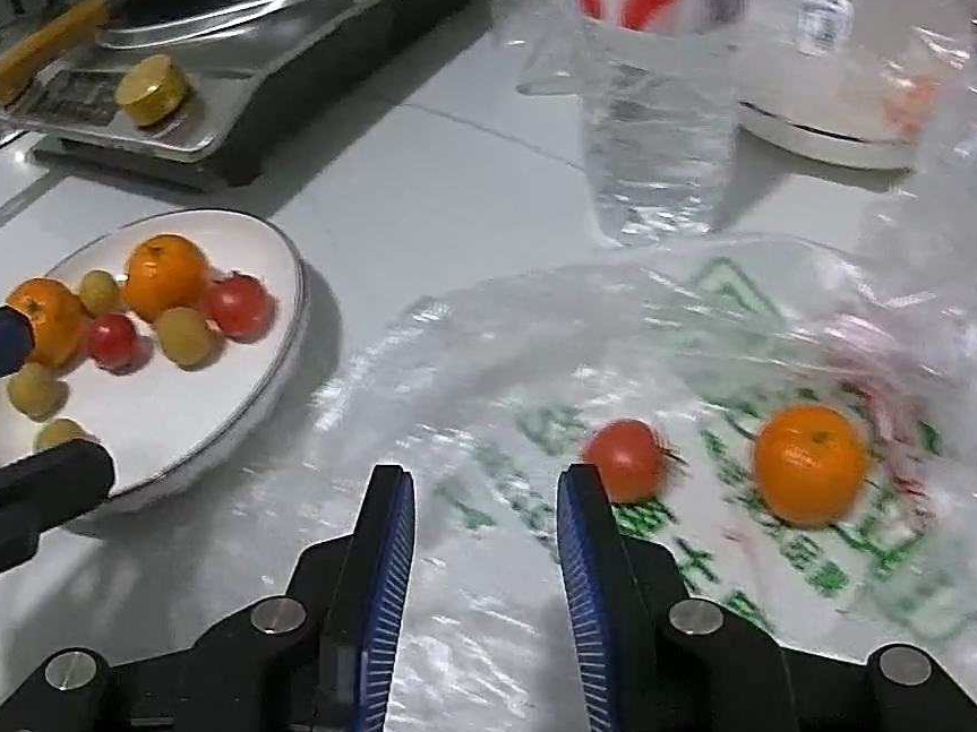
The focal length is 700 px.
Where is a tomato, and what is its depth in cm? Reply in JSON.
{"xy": [628, 451], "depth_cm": 21.9}
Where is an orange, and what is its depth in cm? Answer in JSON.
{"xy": [811, 462], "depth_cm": 19.6}
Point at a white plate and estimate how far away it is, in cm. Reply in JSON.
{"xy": [163, 421], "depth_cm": 27.3}
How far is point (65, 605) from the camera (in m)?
0.217
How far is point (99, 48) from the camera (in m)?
0.432
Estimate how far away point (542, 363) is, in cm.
25.1
